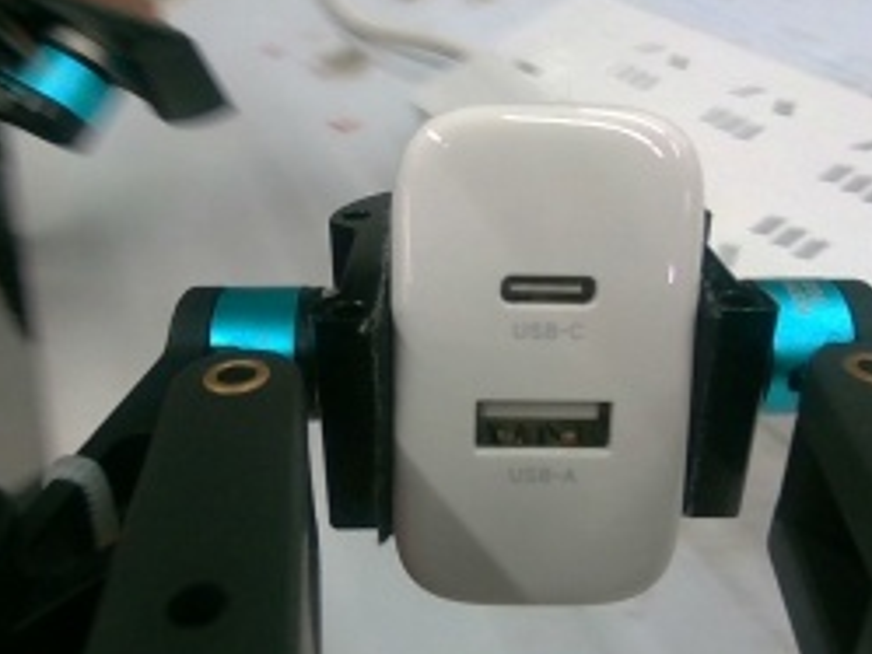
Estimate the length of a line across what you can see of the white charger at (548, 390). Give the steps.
Actual size ≈ 5.2 cm
Endpoints: (548, 106), (548, 603)
Size in pixels = 603 - 106 = 497 px
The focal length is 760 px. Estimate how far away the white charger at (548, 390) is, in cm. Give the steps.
Distance from the camera = focal length · actual size / size in pixels = 760 · 5.2 / 497 = 8.0 cm
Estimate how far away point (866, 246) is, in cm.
18.1
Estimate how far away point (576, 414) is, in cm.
7.7
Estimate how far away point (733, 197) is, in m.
0.20
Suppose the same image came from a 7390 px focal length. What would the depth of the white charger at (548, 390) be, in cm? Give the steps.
Distance from the camera = focal length · actual size / size in pixels = 7390 · 5.2 / 497 = 77.3 cm
